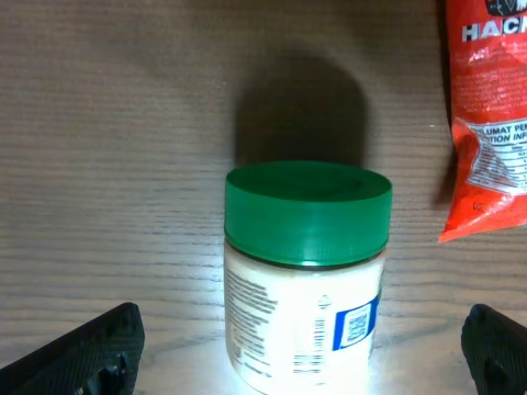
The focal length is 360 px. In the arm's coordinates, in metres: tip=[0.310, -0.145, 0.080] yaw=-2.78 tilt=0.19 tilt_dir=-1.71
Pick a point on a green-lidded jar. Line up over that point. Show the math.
Green-lidded jar: pixel (303, 273)
Going straight down, the gripper lands at: (290, 279)
Error right in the image ≈ 0.005 m
Error up in the image ≈ 0.001 m
Image right, in the arm's axes = (cos(yaw), sin(yaw)) = (cos(-2.78), sin(-2.78)) = (-0.935, -0.354)
Image up, in the arm's axes = (-sin(yaw), cos(yaw)) = (0.354, -0.935)
Move = error right × image right + error up × image up = 0.005 × (-0.935, -0.354) + 0.001 × (0.354, -0.935) = (-0.004, -0.003) m
New position = tip + move = (0.310, -0.145) + (-0.004, -0.003) = (0.306, -0.148) m
Length of the move = √((-0.004)² + (-0.003)²) = 0.005 m
Lined up before the move (within 0.02 m)? 0.005 < 0.02, so yes
